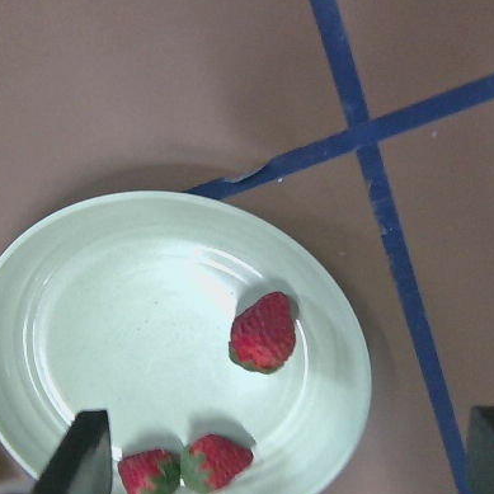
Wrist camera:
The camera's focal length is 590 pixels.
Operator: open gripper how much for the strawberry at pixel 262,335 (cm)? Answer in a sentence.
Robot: I'd say 2.9 centimetres.
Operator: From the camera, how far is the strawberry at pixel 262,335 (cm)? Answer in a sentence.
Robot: It's 26.6 centimetres away.
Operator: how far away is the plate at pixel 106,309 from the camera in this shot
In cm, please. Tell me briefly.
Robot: Around 29.6 centimetres.
